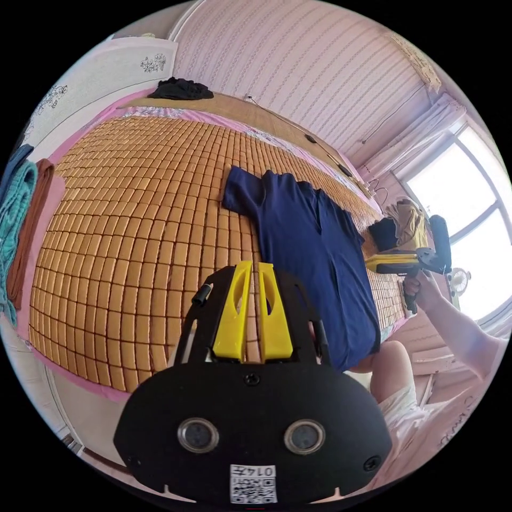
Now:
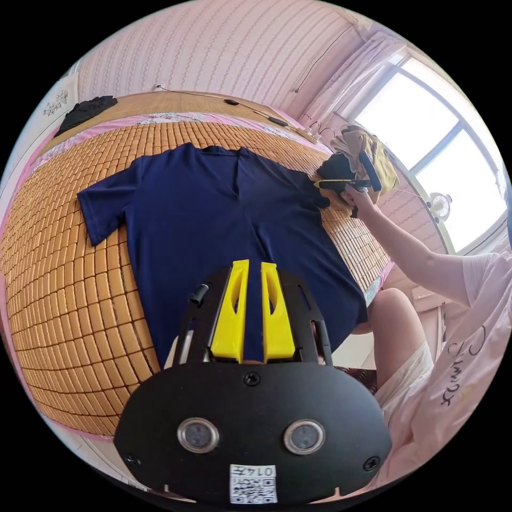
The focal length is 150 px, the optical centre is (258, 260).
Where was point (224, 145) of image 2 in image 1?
[312, 184]
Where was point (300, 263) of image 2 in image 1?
[350, 292]
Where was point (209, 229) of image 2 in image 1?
[307, 249]
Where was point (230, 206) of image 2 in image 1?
[318, 238]
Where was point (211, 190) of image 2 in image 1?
[307, 221]
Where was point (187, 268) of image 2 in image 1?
[293, 269]
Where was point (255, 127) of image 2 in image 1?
[330, 173]
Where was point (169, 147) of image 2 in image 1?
[276, 170]
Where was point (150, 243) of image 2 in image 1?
[272, 243]
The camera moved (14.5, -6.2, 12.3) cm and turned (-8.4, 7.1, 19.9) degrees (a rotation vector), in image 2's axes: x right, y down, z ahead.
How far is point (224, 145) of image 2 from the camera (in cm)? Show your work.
In image 1: (312, 184)
Lens distortion: too large to triangulate
Estimated depth ≈ 42.2 cm
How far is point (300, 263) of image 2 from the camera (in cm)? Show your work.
In image 1: (350, 292)
Lens distortion: too large to triangulate
Estimated depth ≈ 31.4 cm
